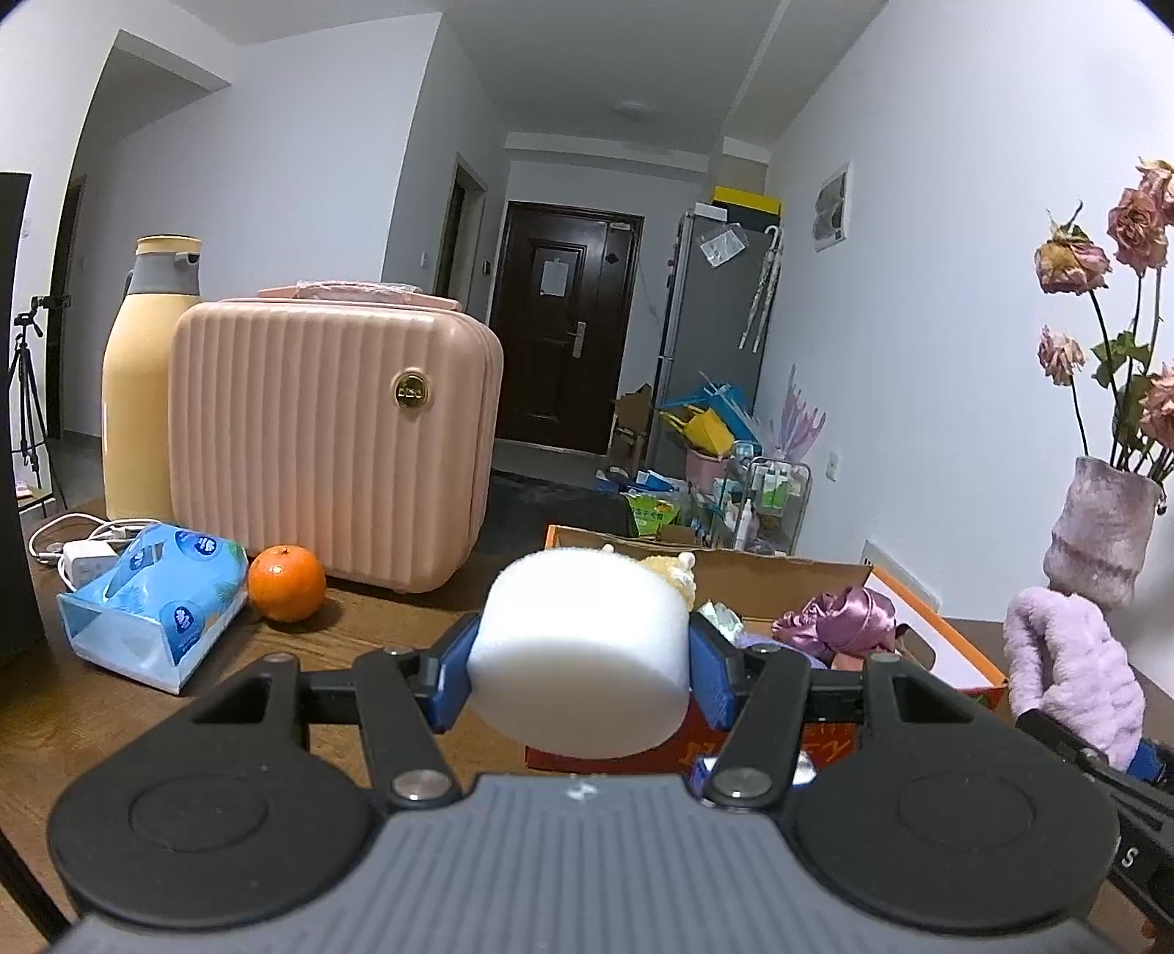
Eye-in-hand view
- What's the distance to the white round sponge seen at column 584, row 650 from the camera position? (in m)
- The camera is 0.116 m from the white round sponge seen at column 584, row 650.
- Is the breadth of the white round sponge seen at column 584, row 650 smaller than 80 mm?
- yes
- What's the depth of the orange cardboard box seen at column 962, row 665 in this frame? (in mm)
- 332 mm or so.
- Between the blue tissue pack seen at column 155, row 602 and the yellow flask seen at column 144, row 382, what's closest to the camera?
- The blue tissue pack, by the look of it.
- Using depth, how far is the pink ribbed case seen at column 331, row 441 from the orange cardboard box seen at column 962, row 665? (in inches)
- 20.5 in or so.
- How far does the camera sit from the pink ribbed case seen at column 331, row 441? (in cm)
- It's about 39.8 cm away.
